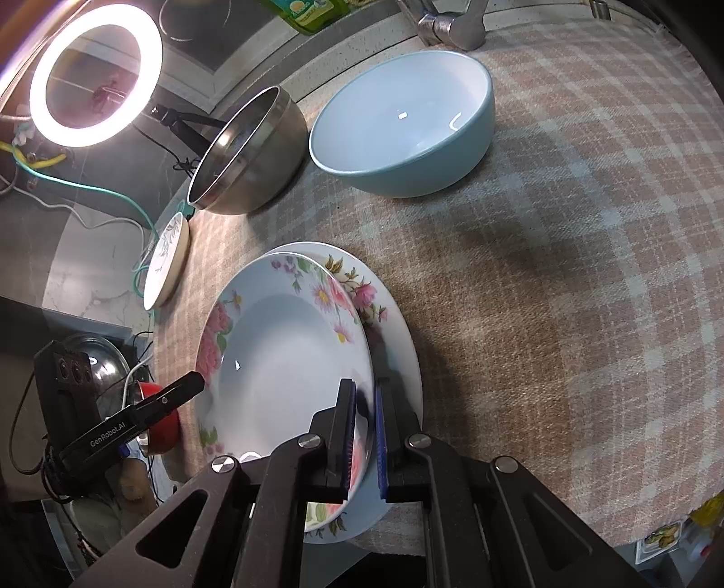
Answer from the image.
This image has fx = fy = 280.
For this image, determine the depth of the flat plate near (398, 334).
12.8 cm.
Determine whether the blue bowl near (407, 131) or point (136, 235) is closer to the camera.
The blue bowl near (407, 131).
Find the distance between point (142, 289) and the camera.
55.9 cm.
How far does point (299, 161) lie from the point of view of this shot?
22.3 cm.
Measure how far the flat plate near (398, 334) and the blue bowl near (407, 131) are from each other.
13.4 cm.
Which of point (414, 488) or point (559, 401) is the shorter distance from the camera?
Point (414, 488).
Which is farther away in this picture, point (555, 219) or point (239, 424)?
Point (239, 424).
